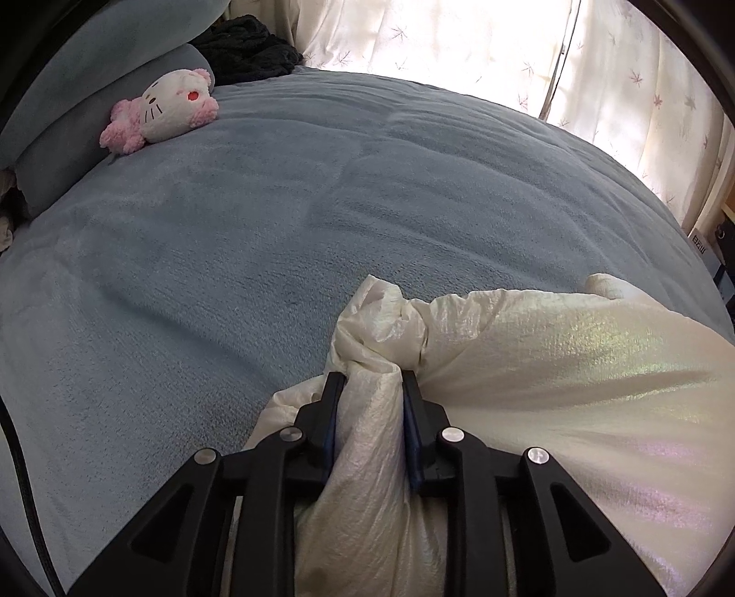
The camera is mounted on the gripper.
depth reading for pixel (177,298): 15 centimetres
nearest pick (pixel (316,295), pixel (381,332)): pixel (381,332)
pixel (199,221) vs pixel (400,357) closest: pixel (400,357)
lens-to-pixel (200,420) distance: 11 centimetres
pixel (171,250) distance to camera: 17 centimetres
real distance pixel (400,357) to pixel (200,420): 10 centimetres
